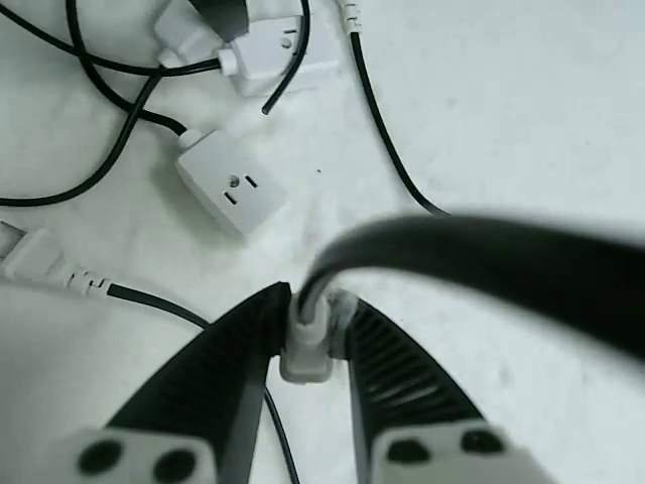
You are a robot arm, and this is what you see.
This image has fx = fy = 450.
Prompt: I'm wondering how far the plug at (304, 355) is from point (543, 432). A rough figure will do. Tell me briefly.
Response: About 0.18 m apart.

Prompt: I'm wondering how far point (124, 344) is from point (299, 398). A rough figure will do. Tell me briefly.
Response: About 0.08 m apart.

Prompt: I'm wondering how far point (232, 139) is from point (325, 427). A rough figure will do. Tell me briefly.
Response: About 0.14 m apart.

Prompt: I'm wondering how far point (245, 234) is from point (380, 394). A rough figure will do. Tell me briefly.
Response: About 0.11 m apart.

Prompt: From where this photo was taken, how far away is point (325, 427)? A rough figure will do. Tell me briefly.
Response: 0.21 m or so.

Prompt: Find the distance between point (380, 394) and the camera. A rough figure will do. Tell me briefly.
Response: I'd estimate 0.09 m.

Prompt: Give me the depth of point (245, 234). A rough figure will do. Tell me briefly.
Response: Looks like 0.19 m.

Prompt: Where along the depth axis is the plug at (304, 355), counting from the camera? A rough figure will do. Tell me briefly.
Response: Roughly 0.12 m.

